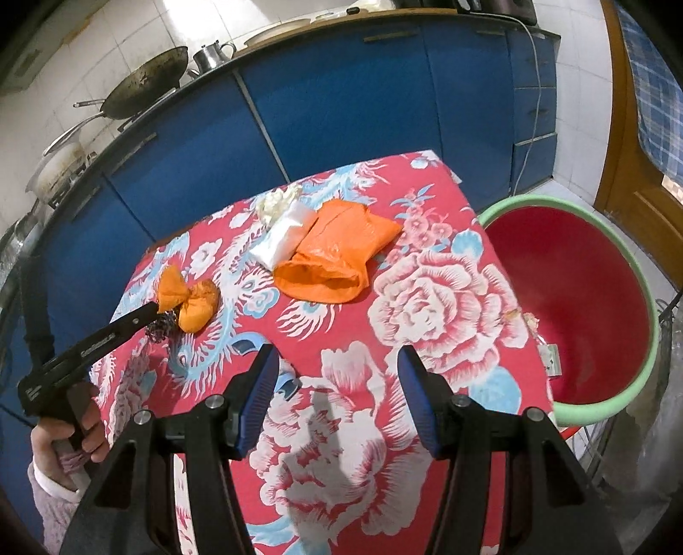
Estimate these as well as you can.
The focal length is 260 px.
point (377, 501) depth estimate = 11.1cm.
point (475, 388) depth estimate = 13.5cm.
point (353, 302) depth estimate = 20.5cm.
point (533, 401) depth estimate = 11.4cm.
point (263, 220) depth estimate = 27.1cm.
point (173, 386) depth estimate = 20.8cm.
